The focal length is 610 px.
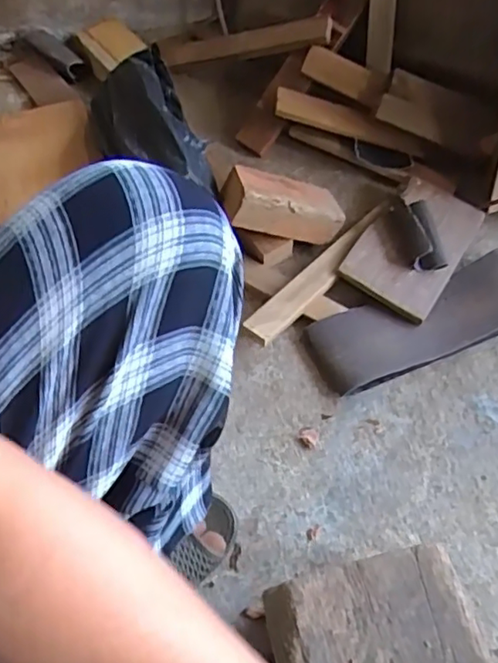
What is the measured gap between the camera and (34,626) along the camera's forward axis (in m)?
0.216

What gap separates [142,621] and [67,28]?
1.034 m

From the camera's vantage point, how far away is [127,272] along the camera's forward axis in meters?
0.295

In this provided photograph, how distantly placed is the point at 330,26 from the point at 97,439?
75.7 cm

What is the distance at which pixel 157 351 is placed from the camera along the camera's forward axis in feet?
1.030

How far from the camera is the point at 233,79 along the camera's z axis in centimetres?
96.2

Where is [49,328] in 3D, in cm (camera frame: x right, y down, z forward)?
(-9.6, -0.2, 29.0)

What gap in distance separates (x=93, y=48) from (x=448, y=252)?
26.00 inches

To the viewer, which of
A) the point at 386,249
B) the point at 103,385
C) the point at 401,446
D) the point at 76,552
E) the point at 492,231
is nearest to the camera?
the point at 76,552

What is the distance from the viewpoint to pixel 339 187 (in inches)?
35.04

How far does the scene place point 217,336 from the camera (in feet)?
1.086

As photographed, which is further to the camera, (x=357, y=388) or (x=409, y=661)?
(x=357, y=388)

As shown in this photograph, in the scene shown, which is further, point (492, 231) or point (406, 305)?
point (492, 231)

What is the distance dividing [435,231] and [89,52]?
2.069ft

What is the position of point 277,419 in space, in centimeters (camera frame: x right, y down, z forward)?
(3.2, 9.9, 69.1)

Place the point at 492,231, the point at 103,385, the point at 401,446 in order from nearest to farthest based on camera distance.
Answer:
the point at 103,385, the point at 401,446, the point at 492,231

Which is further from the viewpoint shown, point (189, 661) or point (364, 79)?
point (364, 79)

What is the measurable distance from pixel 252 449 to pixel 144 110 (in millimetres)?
459

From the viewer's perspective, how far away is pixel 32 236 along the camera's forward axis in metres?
0.298

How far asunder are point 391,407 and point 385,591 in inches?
10.42

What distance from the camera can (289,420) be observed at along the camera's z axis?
69.1 cm

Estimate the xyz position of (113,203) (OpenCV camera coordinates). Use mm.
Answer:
(-67, -64, 302)

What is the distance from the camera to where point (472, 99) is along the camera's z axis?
2.689 feet
